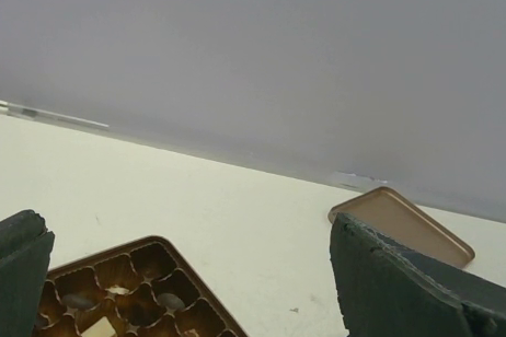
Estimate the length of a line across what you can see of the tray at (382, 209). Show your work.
Physical span ~ 20.2 cm
Edges: (349, 200), (466, 243)
Span in the image = sqrt((466 - 349)**2 + (243 - 200)**2) = 125 px
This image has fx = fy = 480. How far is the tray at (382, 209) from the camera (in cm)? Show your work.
Depth = focal length * physical span / span in the image = 480 * 20.2 / 125 = 77.6 cm
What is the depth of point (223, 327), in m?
0.468
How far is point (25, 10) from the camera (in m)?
0.687
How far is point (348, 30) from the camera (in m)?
0.700
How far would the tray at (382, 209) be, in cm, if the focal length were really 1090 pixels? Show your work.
Depth = focal length * physical span / span in the image = 1090 * 20.2 / 125 = 176.1 cm
